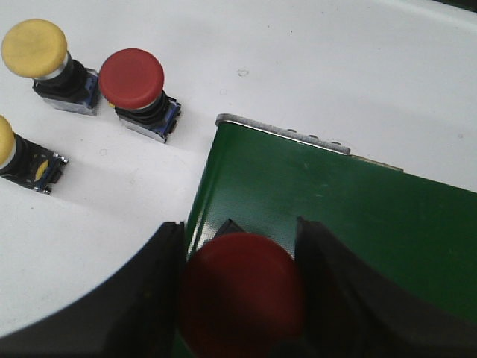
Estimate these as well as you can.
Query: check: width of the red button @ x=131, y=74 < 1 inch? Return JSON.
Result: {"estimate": false}
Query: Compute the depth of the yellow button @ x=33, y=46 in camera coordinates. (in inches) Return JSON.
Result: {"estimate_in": 8.6}
